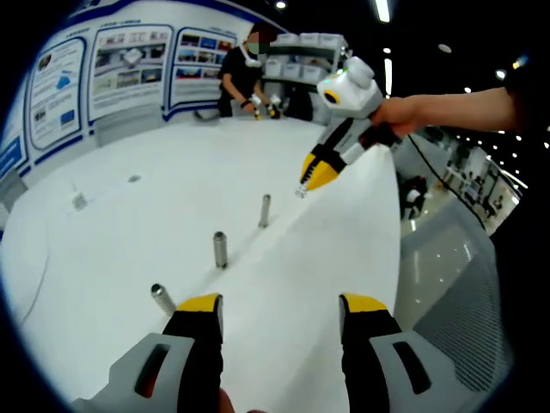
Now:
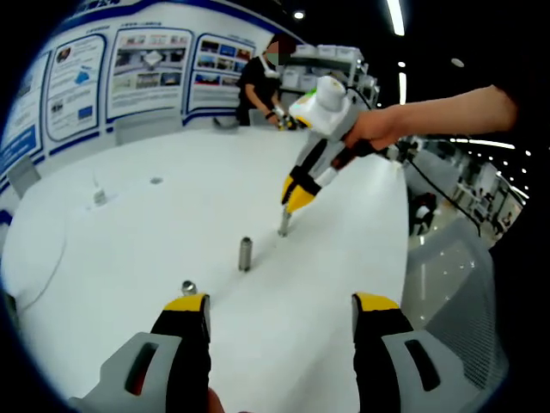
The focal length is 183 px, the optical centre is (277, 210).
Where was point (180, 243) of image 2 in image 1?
[156, 243]
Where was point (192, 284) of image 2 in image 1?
[160, 287]
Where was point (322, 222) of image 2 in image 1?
[306, 211]
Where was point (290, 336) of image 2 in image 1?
[274, 338]
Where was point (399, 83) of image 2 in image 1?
[384, 68]
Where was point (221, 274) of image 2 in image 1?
[198, 274]
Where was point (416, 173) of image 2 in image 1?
[404, 157]
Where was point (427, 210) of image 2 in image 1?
[418, 193]
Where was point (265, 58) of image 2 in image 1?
[246, 48]
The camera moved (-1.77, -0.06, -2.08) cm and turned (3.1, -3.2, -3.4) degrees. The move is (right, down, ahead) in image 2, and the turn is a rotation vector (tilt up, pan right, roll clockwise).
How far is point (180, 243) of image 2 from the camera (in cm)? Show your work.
In image 1: (156, 243)
Lens distortion: too large to triangulate
Estimated depth ≈ 26.2 cm
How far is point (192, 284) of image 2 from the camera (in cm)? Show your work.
In image 1: (160, 287)
Lens distortion: too large to triangulate
Estimated depth ≈ 15.3 cm
